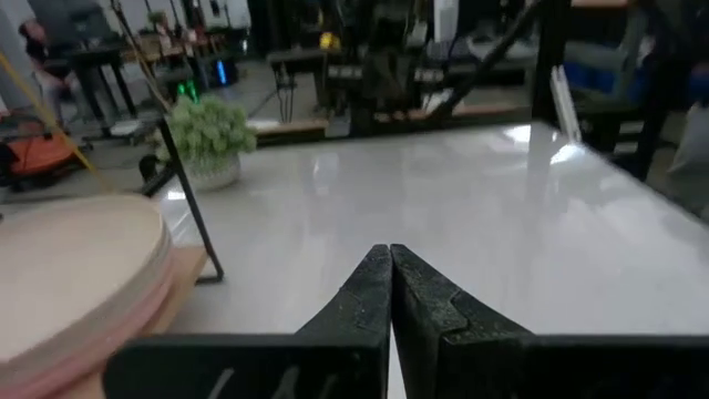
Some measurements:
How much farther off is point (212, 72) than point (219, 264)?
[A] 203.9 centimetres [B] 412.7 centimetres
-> B
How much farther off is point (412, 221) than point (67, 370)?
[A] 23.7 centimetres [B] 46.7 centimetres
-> A
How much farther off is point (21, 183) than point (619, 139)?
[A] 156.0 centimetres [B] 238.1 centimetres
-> B
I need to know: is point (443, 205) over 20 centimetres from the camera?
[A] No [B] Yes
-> B
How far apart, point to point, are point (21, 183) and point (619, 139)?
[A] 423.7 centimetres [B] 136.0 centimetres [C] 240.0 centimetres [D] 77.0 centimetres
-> A
